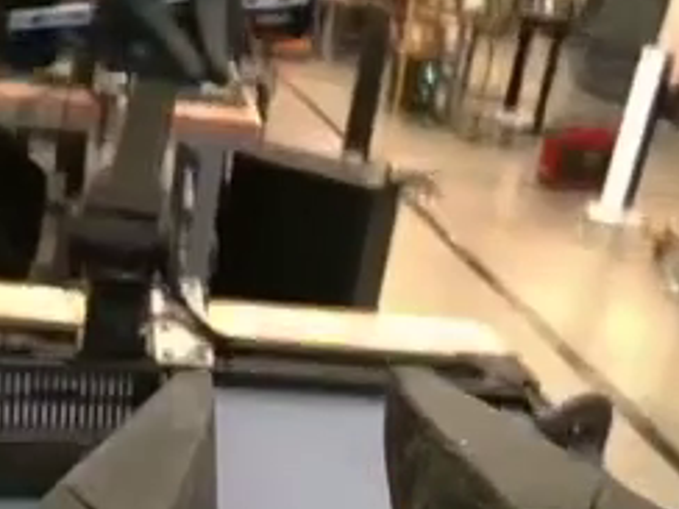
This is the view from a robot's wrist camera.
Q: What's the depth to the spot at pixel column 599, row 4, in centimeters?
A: about 511.5 centimeters
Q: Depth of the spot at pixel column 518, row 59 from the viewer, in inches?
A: about 208.7 inches
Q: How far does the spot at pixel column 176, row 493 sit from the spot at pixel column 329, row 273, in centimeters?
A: about 270.9 centimeters
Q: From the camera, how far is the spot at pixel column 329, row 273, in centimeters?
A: about 278.0 centimeters
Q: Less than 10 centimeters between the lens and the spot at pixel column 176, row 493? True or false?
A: true
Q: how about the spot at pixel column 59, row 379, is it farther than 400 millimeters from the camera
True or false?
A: true
